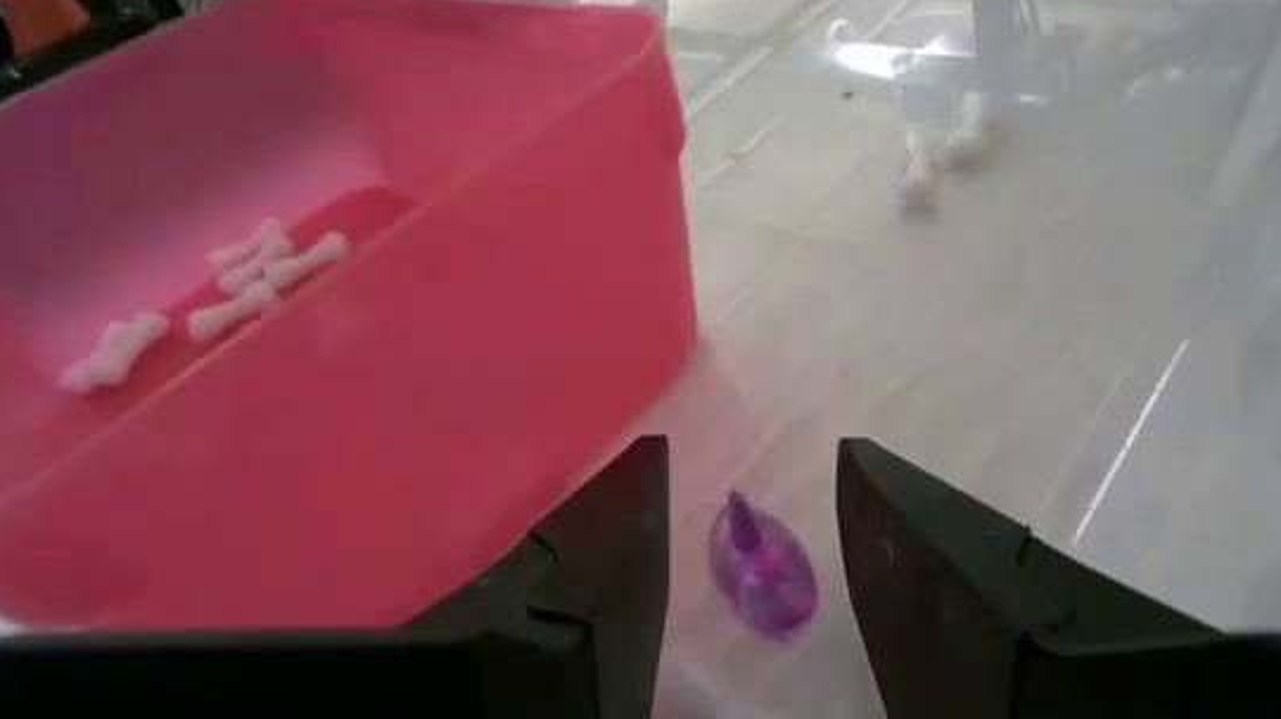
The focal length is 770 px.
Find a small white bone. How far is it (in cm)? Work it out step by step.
Location: (212, 319)
Edges: (188, 332), (272, 290)
Size in the image = √((272 - 188)² + (332 - 290)²) = 94 px
Real size ≈ 2.5 cm
Depth = focal length × real size / size in the image = 770 × 2.5 / 94 = 20.5 cm
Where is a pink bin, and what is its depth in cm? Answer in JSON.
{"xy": [323, 459], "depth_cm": 10.3}
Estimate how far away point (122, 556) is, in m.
0.088
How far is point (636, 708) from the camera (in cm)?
7.8
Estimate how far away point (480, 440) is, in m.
0.125
